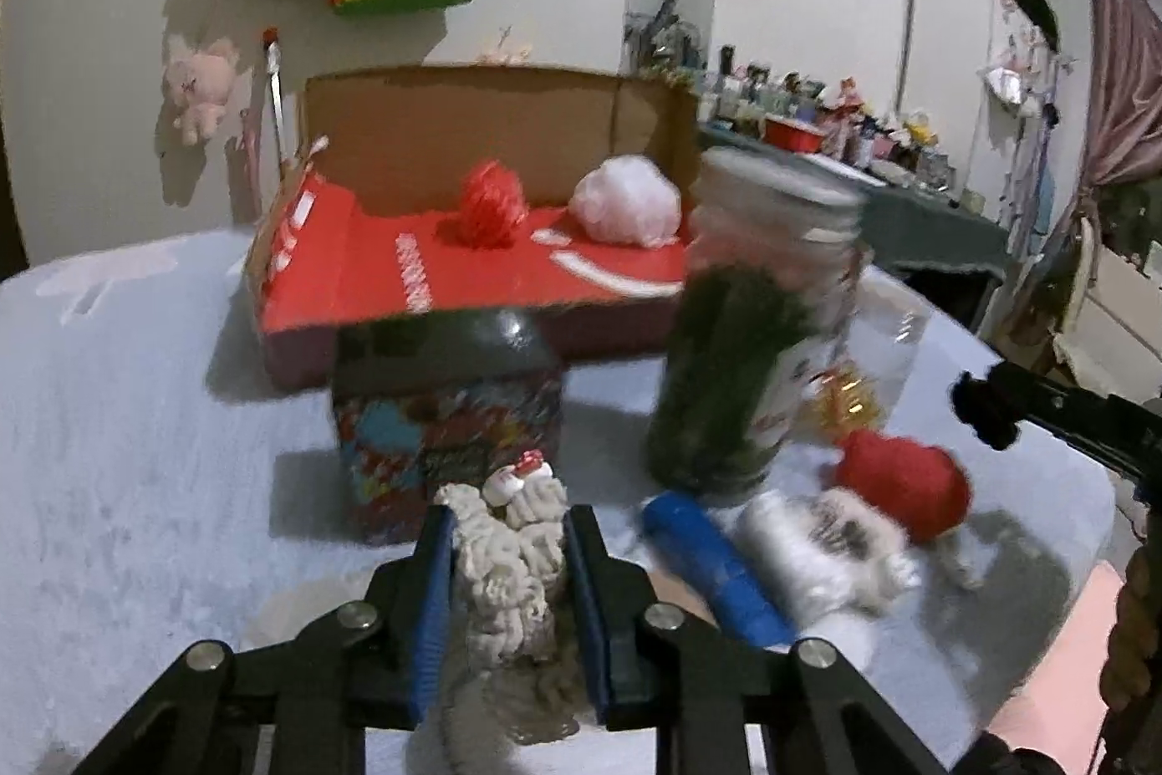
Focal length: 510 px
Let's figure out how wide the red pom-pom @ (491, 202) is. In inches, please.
~2.1 inches
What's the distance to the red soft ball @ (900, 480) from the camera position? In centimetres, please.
~16.8 centimetres
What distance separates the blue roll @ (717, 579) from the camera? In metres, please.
~0.146 metres
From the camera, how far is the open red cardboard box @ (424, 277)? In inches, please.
~13.0 inches
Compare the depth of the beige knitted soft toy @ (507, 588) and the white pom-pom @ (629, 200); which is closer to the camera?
the beige knitted soft toy
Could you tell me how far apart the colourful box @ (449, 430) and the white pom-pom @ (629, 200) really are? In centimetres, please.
~30.2 centimetres
